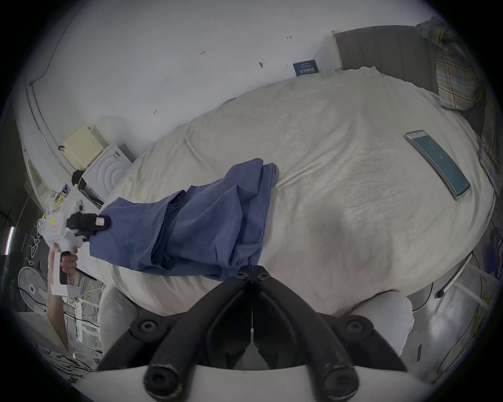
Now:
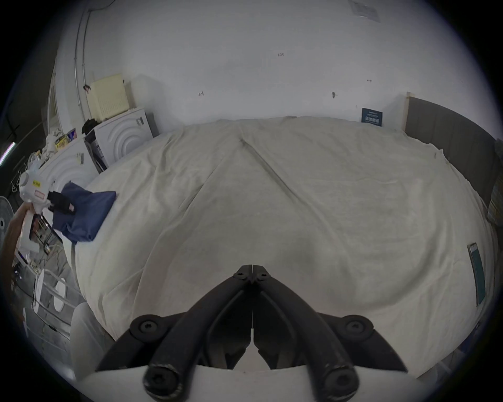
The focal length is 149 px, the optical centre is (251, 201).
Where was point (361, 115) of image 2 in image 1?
[294, 71]
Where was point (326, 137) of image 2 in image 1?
[245, 106]
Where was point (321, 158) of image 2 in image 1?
[230, 126]
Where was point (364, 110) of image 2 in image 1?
[295, 65]
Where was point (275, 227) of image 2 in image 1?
[187, 182]
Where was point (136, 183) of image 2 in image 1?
[126, 197]
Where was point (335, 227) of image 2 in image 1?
[219, 167]
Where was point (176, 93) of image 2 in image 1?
[136, 120]
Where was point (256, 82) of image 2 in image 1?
[193, 84]
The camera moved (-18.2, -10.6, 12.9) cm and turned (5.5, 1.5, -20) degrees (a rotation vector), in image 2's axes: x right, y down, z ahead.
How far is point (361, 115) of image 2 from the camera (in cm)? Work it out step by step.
Same point in image 1: (294, 71)
Lens distortion: too large to triangulate
Depth ≈ 74.3 cm
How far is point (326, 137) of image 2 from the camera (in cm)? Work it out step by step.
Same point in image 1: (245, 106)
Lens distortion: too large to triangulate
Depth ≈ 47.3 cm
